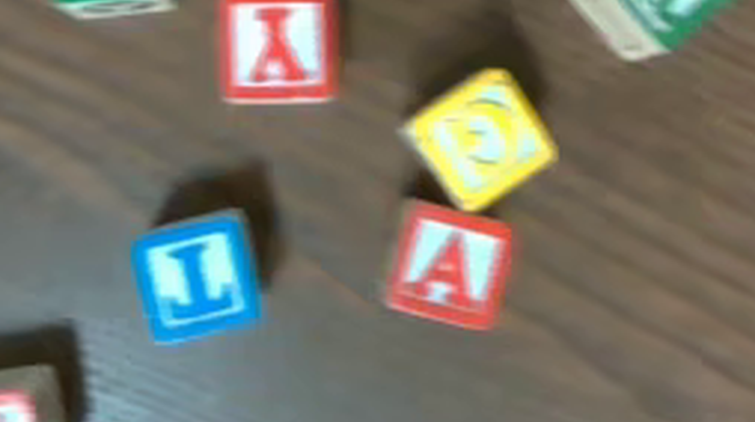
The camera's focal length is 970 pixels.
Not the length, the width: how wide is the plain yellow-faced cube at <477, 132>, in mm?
About 32 mm
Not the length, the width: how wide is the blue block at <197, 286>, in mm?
About 32 mm
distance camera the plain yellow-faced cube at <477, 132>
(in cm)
About 27 cm
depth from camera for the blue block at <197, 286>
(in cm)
About 26 cm
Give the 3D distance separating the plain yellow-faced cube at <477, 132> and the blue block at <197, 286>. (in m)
About 0.09 m
